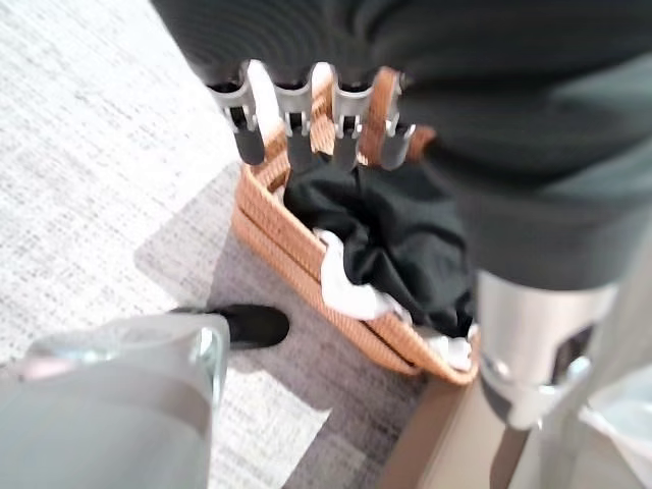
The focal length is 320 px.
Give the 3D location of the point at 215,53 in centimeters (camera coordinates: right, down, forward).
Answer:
(-2.7, -4.8, 7.3)

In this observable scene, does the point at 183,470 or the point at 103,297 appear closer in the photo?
the point at 183,470

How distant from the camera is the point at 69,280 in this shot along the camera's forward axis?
45.3 cm

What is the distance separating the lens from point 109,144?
0.506 metres

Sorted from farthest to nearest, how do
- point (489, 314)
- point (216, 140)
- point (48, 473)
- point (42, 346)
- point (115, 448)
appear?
1. point (216, 140)
2. point (42, 346)
3. point (115, 448)
4. point (48, 473)
5. point (489, 314)

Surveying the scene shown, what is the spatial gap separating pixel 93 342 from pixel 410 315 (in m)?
0.274

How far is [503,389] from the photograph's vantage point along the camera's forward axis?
3.27 inches

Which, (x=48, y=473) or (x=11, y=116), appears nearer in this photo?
(x=48, y=473)

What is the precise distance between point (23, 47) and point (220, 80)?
0.680 m

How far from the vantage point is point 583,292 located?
6.1 centimetres

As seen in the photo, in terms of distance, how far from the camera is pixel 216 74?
90mm

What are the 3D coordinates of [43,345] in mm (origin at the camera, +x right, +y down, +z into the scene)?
(-141, 40, 154)

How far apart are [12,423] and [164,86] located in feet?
1.951

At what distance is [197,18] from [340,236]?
28.5cm

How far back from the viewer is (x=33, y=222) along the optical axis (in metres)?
0.457

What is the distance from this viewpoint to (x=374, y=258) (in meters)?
0.317

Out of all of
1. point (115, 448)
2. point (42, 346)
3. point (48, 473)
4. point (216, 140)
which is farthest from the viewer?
point (216, 140)

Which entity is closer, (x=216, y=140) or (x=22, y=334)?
(x=22, y=334)

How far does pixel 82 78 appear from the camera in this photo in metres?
0.515

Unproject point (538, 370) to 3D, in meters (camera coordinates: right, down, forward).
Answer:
(0.048, 0.025, 0.074)

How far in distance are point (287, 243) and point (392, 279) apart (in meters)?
0.150

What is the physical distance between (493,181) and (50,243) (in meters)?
0.591

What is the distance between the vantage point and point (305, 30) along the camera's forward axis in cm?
6.2
